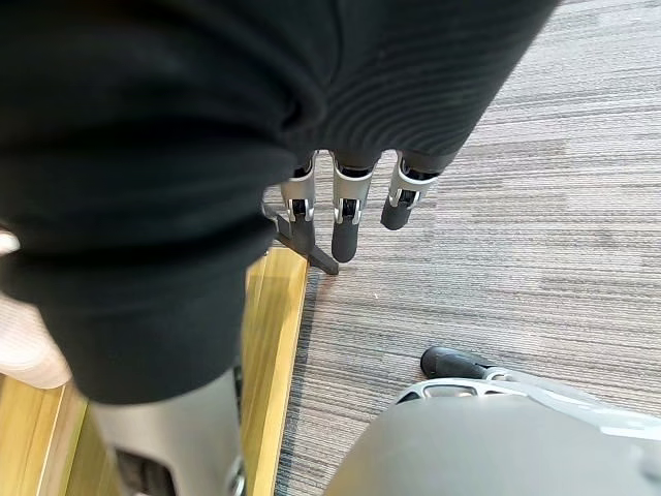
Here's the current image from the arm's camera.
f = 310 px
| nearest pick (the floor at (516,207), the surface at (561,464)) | The surface at (561,464). |
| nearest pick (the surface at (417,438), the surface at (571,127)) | The surface at (417,438). |
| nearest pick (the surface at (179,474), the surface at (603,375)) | The surface at (179,474). |
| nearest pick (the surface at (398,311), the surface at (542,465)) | The surface at (542,465). |
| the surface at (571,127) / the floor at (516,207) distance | 7 inches. |
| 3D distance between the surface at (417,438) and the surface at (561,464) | 2 inches. |
